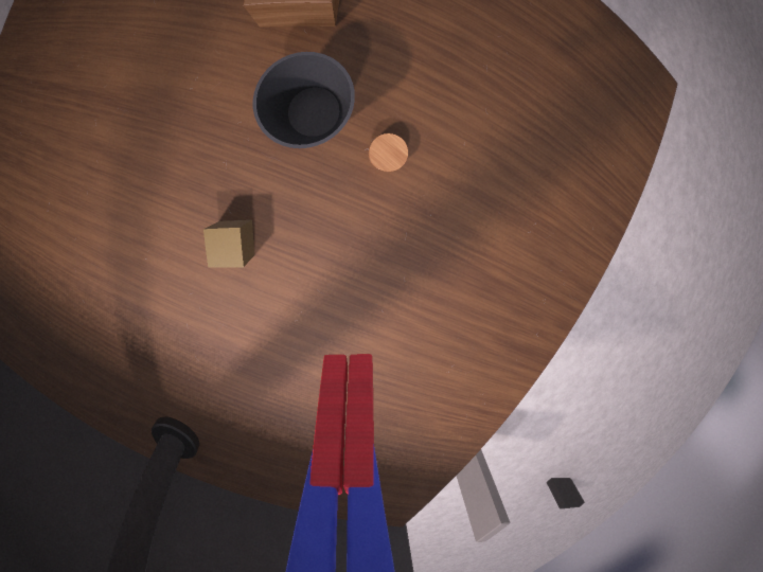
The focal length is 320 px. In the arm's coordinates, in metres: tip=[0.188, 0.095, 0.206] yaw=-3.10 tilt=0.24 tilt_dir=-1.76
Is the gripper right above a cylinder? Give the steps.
Cylinder: pixel (388, 153)
Going straight down, the gripper lands at: (352, 217)
Error right in the image ≈ 0.038 m
Error up in the image ≈ 0.067 m
Image right, in the arm's axes = (cos(yaw), sin(yaw)) = (cos(-3.10), sin(-3.10)) = (-0.999, -0.042)
Image up, in the arm's axes = (-sin(yaw), cos(yaw)) = (0.042, -0.999)
Move = error right × image right + error up × image up = 0.038 × (-0.999, -0.042) + 0.067 × (0.042, -0.999) = (-0.035, -0.069) m
Goal = tip + move = (0.188, 0.095) + (-0.035, -0.069) = (0.153, 0.026) m
Length of the move = √((-0.035)² + (-0.069)²) = 0.077 m
Lined up (within 0.02 m)? 0.077 ≥ 0.02, so no
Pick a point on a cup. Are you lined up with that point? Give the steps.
Cup: pixel (303, 100)
Going straight down, the gripper lands at: (352, 217)
Error right in the image ≈ -0.045 m
Error up in the image ≈ 0.129 m
Image right, in the arm's axes = (cos(yaw), sin(yaw)) = (cos(-3.10), sin(-3.10)) = (-0.999, -0.042)
Image up, in the arm's axes = (-sin(yaw), cos(yaw)) = (0.042, -0.999)
Move = error right × image right + error up × image up = -0.045 × (-0.999, -0.042) + 0.129 × (0.042, -0.999) = (0.050, -0.127) m
Goal = tip + move = (0.188, 0.095) + (0.050, -0.127) = (0.238, -0.032) m
Length of the move = √(0.050² + (-0.127)²) = 0.136 m
Lined up (within 0.02 m)? 0.136 ≥ 0.02, so no
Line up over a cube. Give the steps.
Cube: pixel (229, 244)
Going straight down, the gripper lands at: (352, 217)
Error right in the image ≈ -0.125 m
Error up in the image ≈ -0.010 m
Image right, in the arm's axes = (cos(yaw), sin(yaw)) = (cos(-3.10), sin(-3.10)) = (-0.999, -0.042)
Image up, in the arm's axes = (-sin(yaw), cos(yaw)) = (0.042, -0.999)
Move = error right × image right + error up × image up = -0.125 × (-0.999, -0.042) + (-0.010) × (0.042, -0.999) = (0.124, 0.015) m
Goal = tip + move = (0.188, 0.095) + (0.124, 0.015) = (0.312, 0.110) m
Length of the move = √(0.124² + 0.015²) = 0.125 m
Lined up before moving (within 0.02 m)? 0.125 ≥ 0.02, so no
